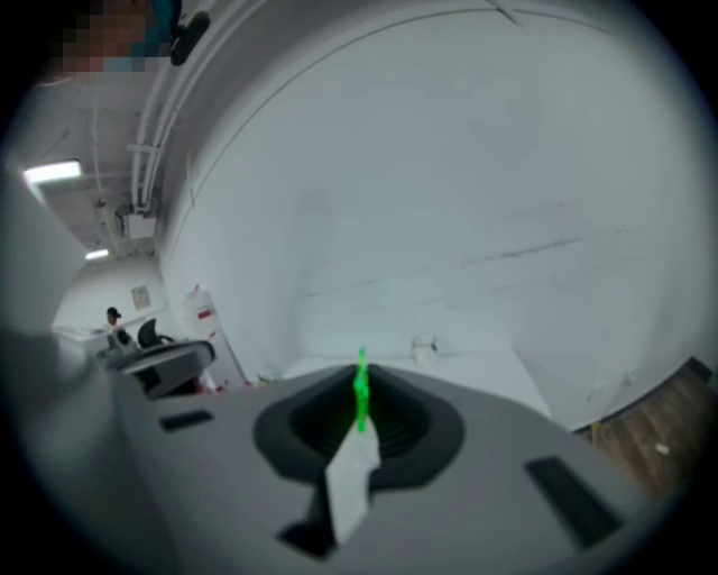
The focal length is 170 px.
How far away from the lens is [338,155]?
20.25 inches

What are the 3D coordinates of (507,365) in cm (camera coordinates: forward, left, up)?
(36.5, -41.4, -23.8)

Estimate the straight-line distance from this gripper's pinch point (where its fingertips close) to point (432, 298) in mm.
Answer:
461

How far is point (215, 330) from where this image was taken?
1.204 metres

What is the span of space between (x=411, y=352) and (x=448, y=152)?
65.8 centimetres

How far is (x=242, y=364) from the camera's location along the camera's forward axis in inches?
48.58

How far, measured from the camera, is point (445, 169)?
15.99 inches

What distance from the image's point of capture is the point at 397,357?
59.5cm

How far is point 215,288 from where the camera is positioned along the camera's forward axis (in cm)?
112.3

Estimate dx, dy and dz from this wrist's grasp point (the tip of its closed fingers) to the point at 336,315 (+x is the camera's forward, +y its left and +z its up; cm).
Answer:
(56.0, 9.9, -7.9)

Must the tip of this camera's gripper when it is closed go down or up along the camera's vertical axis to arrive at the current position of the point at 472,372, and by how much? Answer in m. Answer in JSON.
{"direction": "down", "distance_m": 0.207}

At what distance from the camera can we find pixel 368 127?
45.1 cm

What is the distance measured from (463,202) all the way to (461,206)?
1.2 centimetres

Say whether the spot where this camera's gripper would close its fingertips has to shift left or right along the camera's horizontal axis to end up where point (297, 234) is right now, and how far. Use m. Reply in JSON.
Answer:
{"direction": "left", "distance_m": 0.257}

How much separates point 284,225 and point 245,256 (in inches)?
15.02

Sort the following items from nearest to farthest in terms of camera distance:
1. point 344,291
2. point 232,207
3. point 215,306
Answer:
point 344,291 → point 232,207 → point 215,306

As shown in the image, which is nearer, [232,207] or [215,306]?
[232,207]

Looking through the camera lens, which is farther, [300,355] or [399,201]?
[300,355]

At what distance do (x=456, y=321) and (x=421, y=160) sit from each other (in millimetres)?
508

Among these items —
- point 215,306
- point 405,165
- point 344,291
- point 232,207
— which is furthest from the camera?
point 215,306

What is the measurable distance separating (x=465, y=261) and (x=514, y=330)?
282 millimetres

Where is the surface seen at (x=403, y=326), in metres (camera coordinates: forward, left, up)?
(0.564, -0.141, -0.153)

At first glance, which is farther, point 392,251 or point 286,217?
point 286,217

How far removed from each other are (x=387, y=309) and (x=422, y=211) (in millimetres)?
334

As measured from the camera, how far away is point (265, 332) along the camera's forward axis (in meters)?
0.918

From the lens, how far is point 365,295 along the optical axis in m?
0.598

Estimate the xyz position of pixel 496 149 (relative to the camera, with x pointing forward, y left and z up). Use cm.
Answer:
(33.1, -38.2, 37.7)
